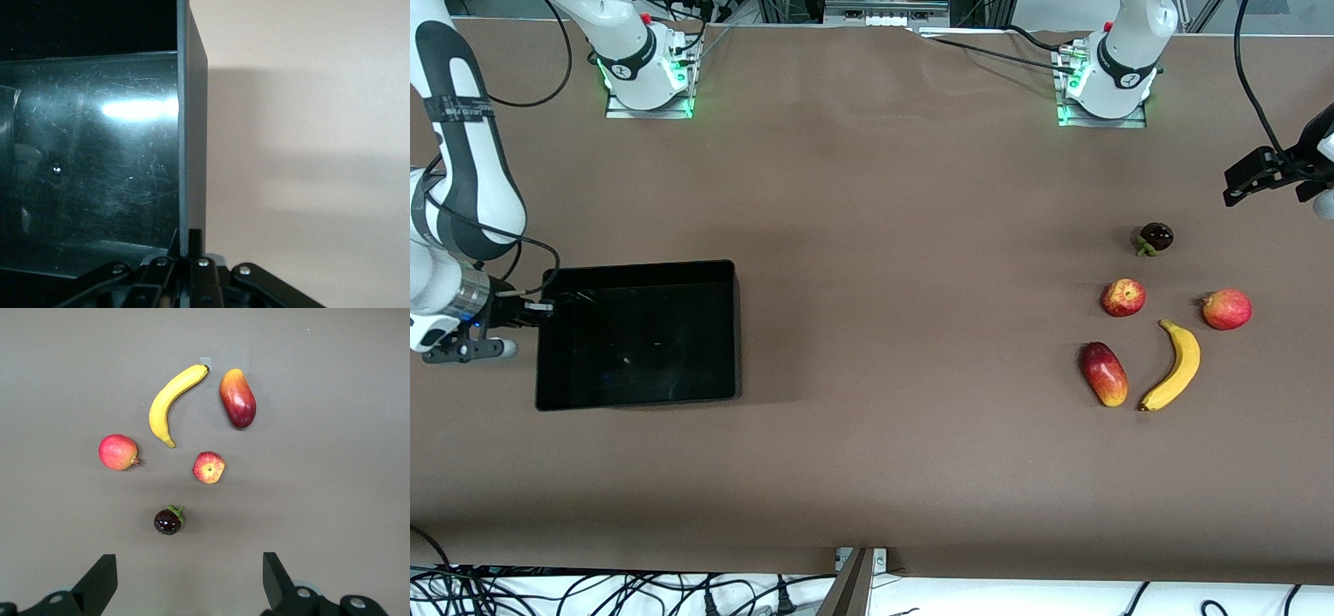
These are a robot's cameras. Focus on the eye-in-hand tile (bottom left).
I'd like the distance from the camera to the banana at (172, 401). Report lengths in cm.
The depth of the banana at (172, 401) is 52.5 cm.

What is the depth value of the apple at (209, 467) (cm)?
Relative to the camera, the apple at (209, 467) sits at a depth of 51.6 cm.

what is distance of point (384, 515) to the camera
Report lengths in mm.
Seen from the camera, point (384, 515) lies at a depth of 592 mm.

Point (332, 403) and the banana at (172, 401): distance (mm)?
The vector from point (332, 403) to the banana at (172, 401) has a length of 354 mm.

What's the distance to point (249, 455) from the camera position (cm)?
The distance between the lens and point (249, 455) is 57.1 cm.

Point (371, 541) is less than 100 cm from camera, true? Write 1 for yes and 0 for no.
1

